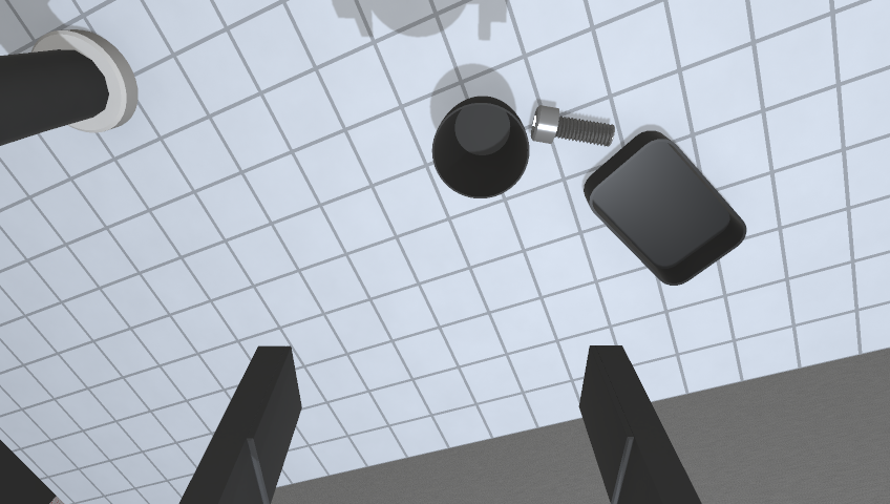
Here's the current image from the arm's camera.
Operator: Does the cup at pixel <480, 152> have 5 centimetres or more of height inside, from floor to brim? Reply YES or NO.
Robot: YES
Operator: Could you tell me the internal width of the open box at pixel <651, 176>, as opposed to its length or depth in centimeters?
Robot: 8
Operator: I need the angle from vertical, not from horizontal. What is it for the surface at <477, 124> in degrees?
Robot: 90
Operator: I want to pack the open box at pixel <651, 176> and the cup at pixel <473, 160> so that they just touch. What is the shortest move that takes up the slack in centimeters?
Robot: 8
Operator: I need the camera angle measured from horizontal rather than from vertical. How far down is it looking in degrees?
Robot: 64
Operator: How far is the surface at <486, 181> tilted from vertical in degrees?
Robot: 5
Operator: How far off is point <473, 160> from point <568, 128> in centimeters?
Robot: 9
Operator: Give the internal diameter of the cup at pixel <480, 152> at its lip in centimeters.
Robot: 7
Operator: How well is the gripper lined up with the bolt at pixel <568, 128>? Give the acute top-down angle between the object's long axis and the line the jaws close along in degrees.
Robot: 8
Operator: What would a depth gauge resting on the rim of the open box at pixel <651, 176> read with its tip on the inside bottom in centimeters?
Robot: 3
